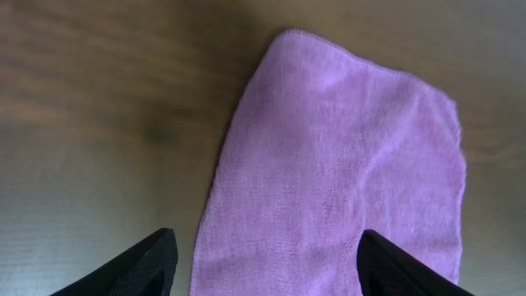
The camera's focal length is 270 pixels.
If the hand keeps moving straight where it points, how far until the fingertips are level with the cloth at [342, 164], in cm? Leave out the unit.
=> 13.4
Side offset from my fingertips to the cloth at [342, 164], in cm?
=> 6.8 right
